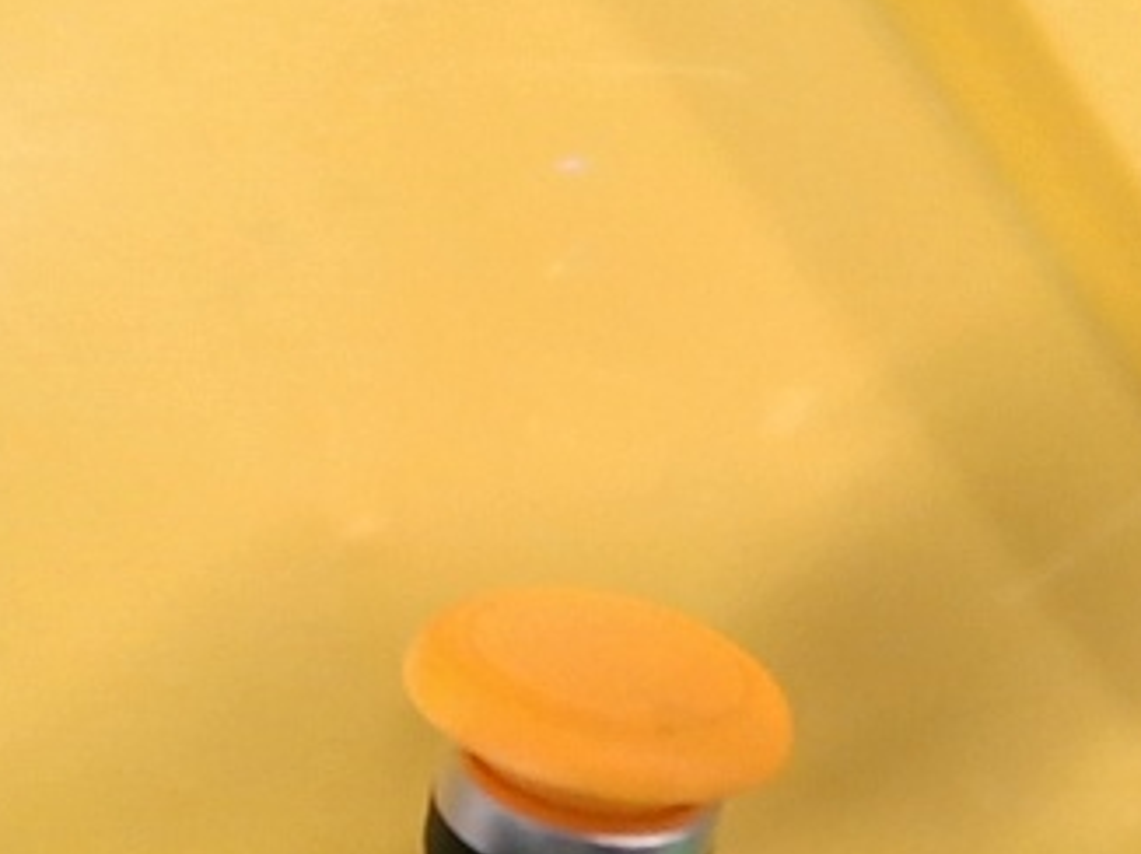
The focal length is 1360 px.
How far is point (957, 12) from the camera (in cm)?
18.6
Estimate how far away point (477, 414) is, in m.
0.211
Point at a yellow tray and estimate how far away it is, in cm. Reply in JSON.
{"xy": [131, 187], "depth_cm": 20.2}
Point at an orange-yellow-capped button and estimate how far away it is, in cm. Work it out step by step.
Location: (607, 701)
Edges: (408, 672), (789, 731)
Apparent span = √((789 − 408)² + (731 − 672)²) = 386 px
Real span ≈ 3.8 cm
Depth = focal length × real span / apparent span = 1360 × 3.8 / 386 = 13.4 cm
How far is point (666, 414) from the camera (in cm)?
21.0
